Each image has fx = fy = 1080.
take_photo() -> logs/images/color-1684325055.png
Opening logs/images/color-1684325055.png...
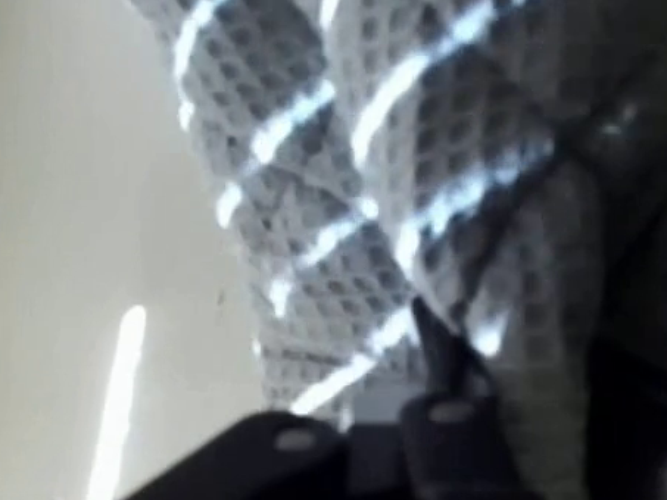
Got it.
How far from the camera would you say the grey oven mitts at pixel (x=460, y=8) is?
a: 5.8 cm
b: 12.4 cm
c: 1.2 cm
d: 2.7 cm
b
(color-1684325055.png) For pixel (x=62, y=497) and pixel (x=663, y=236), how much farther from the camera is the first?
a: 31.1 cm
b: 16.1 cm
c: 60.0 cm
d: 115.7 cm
b
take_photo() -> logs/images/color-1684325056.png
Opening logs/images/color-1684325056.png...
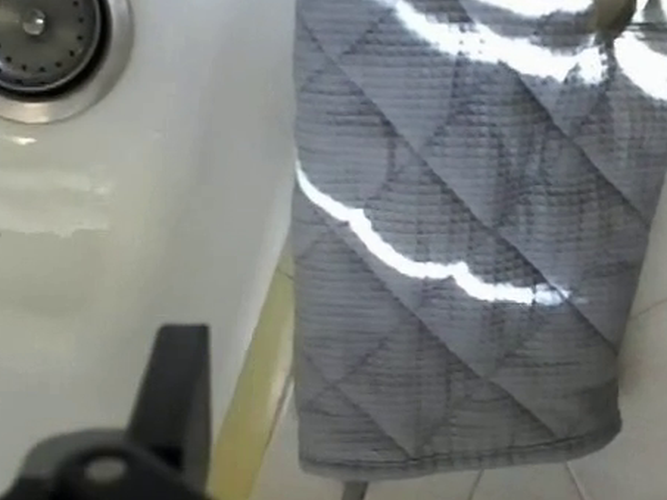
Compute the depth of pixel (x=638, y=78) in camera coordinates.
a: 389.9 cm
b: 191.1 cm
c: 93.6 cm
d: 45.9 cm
d
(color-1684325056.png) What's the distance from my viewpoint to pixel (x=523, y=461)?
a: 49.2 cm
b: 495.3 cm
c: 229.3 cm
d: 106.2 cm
a
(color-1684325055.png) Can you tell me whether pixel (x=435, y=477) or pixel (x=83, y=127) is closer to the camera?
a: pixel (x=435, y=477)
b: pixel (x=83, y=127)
a
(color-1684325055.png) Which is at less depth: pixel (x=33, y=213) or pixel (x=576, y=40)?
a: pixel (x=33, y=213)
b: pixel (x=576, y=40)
b
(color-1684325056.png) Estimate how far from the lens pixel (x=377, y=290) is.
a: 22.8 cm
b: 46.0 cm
b
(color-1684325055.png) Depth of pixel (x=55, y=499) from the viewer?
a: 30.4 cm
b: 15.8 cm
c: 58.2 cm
a
